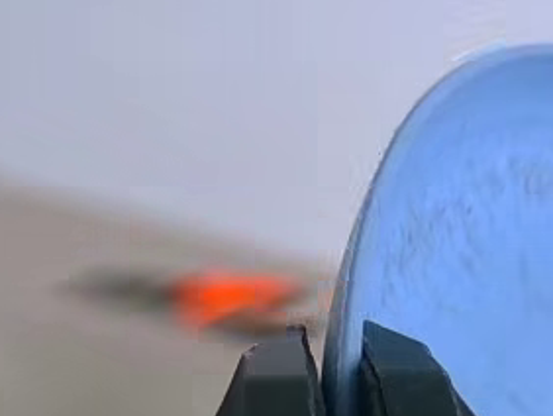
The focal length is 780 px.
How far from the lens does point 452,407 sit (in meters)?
0.074

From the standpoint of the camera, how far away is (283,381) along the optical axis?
7.7cm

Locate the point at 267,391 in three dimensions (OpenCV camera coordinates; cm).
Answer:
(-0.1, 1.8, 7.6)

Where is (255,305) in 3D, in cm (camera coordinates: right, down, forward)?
(-1.4, 6.8, 53.1)

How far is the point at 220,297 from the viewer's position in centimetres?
52.6

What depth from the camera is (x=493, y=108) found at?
0.156 m

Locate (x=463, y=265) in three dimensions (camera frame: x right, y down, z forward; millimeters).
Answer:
(33, 10, 138)

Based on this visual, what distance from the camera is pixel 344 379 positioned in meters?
0.083

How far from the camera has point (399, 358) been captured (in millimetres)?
82

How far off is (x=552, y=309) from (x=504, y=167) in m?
0.029

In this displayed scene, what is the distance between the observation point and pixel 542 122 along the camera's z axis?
0.545 feet

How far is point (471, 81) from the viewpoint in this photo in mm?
153

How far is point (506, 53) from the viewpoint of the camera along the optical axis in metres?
0.163
